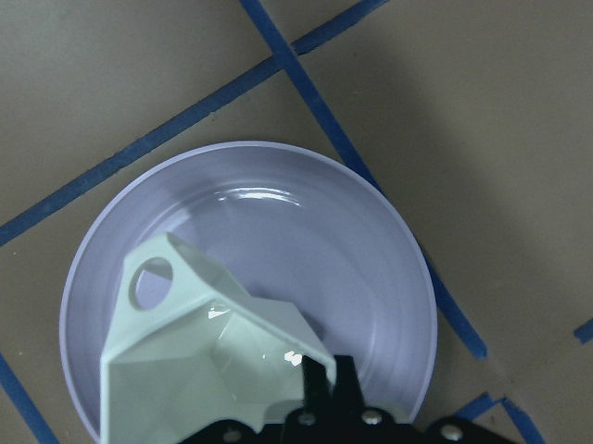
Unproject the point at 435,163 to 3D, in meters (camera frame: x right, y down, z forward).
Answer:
(0.081, -0.036, 0.269)

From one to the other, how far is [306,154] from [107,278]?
0.460 feet

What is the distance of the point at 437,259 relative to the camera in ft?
0.895

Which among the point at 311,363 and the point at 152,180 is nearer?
the point at 311,363

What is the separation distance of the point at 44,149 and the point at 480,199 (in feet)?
0.877

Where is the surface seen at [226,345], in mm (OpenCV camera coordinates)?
(-40, 65, 226)

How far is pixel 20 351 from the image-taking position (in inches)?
10.51

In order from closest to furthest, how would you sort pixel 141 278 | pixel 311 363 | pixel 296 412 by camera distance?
pixel 296 412
pixel 311 363
pixel 141 278

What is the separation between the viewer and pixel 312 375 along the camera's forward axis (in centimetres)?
14.9

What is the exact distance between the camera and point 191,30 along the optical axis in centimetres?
25.6

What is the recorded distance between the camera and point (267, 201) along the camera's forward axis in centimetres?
26.1

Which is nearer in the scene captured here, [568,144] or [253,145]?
[253,145]

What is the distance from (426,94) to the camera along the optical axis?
267 millimetres

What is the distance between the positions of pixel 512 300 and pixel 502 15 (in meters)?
0.178

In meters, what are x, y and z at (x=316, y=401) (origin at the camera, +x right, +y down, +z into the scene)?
(0.004, 0.055, 0.132)

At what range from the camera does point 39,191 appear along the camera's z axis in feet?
0.851

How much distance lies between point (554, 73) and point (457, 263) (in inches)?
5.21

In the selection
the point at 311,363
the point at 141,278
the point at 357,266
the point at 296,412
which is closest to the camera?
the point at 296,412

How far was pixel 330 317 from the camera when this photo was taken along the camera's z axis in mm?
269

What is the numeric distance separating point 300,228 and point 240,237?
37 mm

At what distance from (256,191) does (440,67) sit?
13.7cm

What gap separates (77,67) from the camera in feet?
0.837

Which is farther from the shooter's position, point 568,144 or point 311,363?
point 568,144
